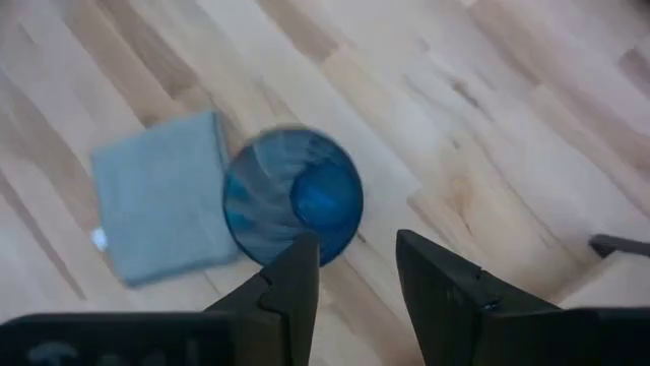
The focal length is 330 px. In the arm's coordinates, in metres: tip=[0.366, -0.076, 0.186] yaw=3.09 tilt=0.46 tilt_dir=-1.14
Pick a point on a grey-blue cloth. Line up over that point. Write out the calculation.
Grey-blue cloth: at (158, 171)
Where the gripper would land: (385, 214)
Error right in the image ≈ -0.224 m
Error up in the image ≈ 0.041 m
Image right, in the arm's axes = (cos(yaw), sin(yaw)) = (cos(3.09), sin(3.09)) = (-0.999, 0.052)
Image up, in the arm's axes = (-sin(yaw), cos(yaw)) = (-0.052, -0.999)
Move = error right × image right + error up × image up = -0.224 × (-0.999, 0.052) + 0.041 × (-0.052, -0.999) = (0.222, -0.053) m
Goal = tip + move = (0.366, -0.076) + (0.222, -0.053) = (0.588, -0.129) m
Distance to move = √(0.222² + (-0.053)²) = 0.228 m
Lined up to begin with (within 0.02 m)? 0.228 ≥ 0.02, so no
